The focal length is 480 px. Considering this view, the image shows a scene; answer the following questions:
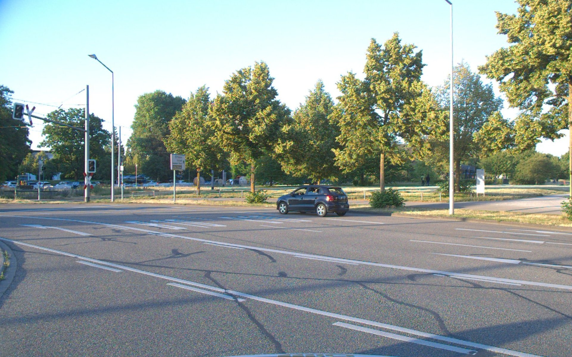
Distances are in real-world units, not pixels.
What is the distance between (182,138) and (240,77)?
44.8 ft

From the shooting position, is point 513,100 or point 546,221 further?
point 513,100

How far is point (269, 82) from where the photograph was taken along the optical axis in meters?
33.3

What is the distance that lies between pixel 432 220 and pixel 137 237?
41.5ft

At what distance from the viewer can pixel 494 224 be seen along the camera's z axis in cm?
1863

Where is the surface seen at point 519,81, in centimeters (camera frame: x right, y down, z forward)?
(1034, -407, 2170)

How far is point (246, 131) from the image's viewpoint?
3246cm

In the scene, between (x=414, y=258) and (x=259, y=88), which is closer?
(x=414, y=258)

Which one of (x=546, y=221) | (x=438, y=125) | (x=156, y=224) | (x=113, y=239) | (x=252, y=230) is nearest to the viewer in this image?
(x=113, y=239)

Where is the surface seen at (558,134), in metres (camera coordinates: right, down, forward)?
(11.51, -1.71, 20.68)

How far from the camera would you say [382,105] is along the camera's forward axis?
24.9 meters

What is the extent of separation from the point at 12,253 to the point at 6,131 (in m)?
54.5

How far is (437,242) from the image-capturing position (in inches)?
495

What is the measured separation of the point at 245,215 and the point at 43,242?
11.5 meters

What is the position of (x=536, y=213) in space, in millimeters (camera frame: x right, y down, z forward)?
(11606, 1686, 22675)

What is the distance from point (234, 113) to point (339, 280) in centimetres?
2542

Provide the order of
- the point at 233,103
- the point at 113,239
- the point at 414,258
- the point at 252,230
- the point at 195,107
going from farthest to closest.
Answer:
the point at 195,107
the point at 233,103
the point at 252,230
the point at 113,239
the point at 414,258

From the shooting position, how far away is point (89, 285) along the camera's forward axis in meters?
6.93

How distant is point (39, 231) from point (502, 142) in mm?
18203

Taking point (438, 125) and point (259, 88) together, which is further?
point (259, 88)

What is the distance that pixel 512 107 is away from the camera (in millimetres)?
21675

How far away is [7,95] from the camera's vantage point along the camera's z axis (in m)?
58.5

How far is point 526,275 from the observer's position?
829 cm
